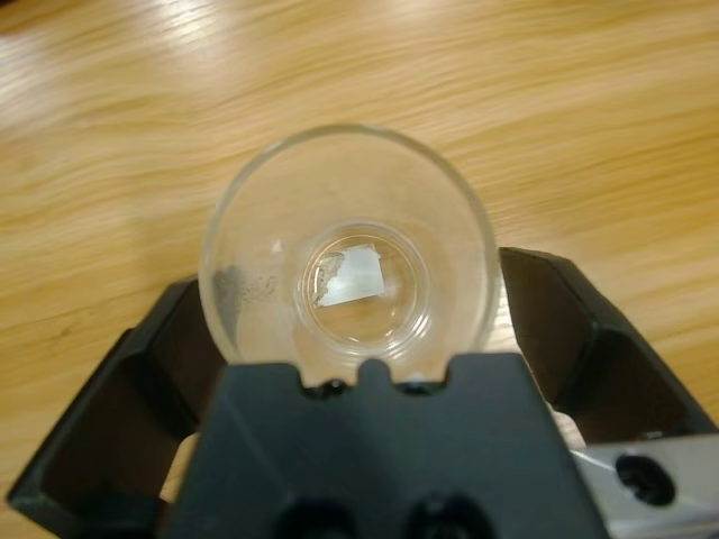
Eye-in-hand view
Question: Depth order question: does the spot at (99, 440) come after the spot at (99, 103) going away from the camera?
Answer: nope

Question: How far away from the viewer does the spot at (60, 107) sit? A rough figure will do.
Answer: about 17 centimeters

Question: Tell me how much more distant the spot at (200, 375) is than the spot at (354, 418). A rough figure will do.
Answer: about 4 centimeters

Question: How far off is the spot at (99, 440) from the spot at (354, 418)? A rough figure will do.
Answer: about 5 centimeters

